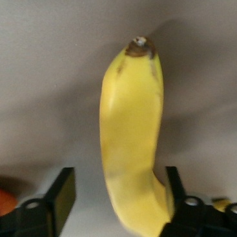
in-plane offset from the gripper's centerline to the banana at (131,141) (cm; positive means right and down):
(0.8, -3.3)
